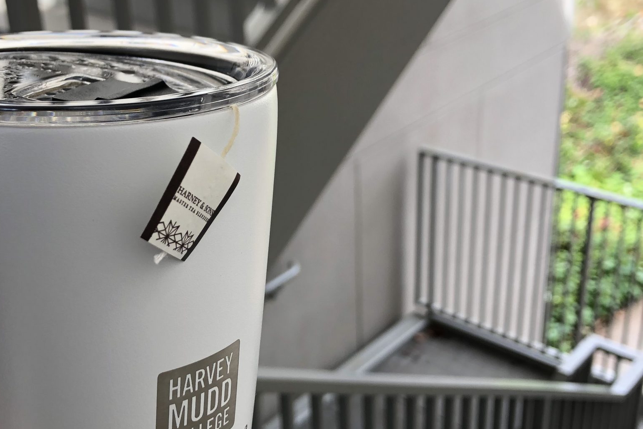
straight-line distance the clear plastic lid seen at (68, 77) to the black and white tea tag seen at (191, 201): 4.8 centimeters
3D dist the spot at pixel (42, 301) to the spot at pixel (2, 166): 2.9 centimeters
camera-to-black and white tea tag seen at (191, 201) distance: 21.9 centimeters
the spot at pixel (149, 160) ↔ the spot at pixel (157, 275) distance: 2.5 centimeters
distance from camera to the clear plastic lid seen at (68, 77): 24.5 centimeters
the spot at pixel (149, 160) depth (from camera): 21.3 centimeters
depth to the spot at pixel (157, 275): 22.3 centimeters
